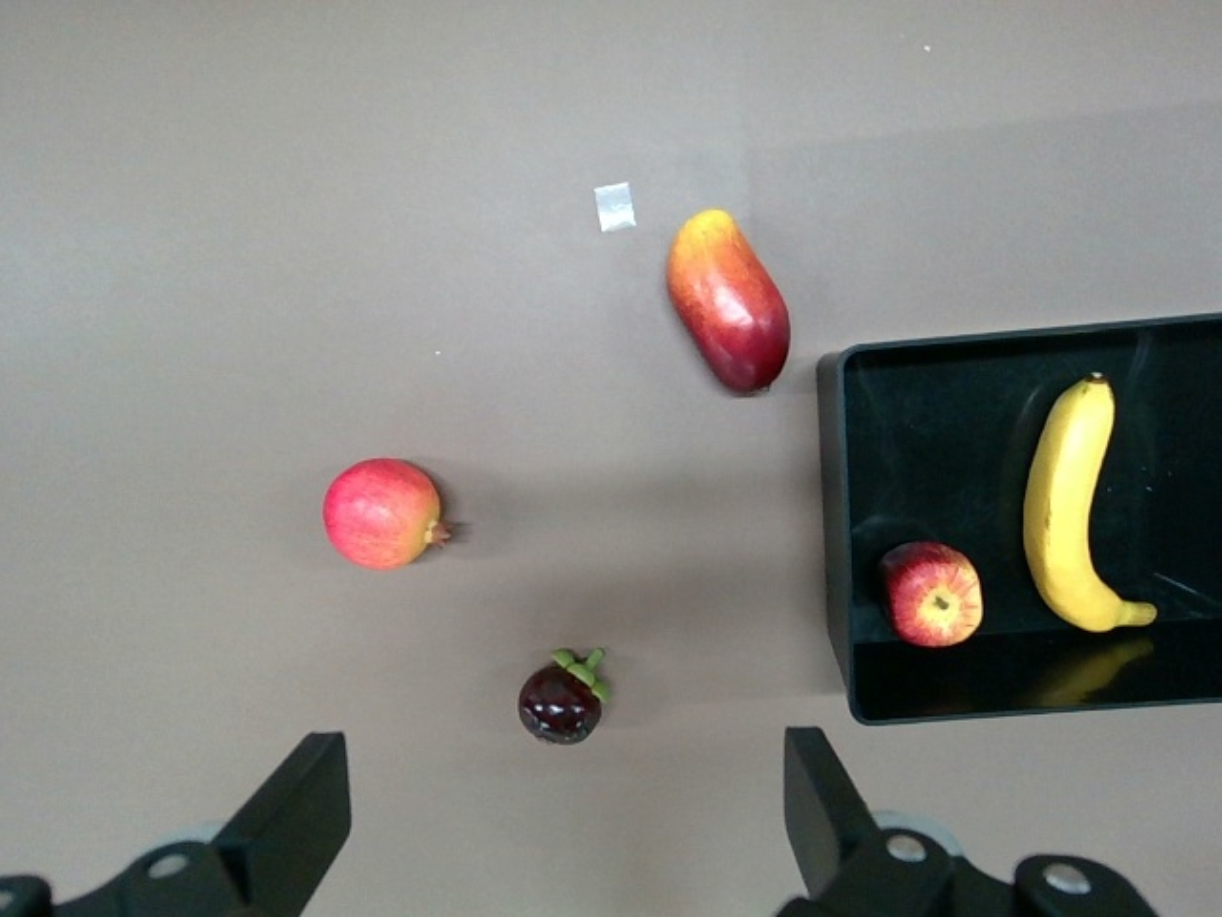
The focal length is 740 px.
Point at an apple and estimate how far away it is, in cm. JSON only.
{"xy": [930, 595], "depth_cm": 48.7}
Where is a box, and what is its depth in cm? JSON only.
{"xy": [835, 518], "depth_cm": 48.3}
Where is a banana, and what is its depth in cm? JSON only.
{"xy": [1072, 503], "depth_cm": 50.1}
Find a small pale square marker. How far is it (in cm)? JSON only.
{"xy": [615, 205], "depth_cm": 50.8}
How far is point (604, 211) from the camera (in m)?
0.509
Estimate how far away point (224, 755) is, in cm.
60.6
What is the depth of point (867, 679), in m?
0.494
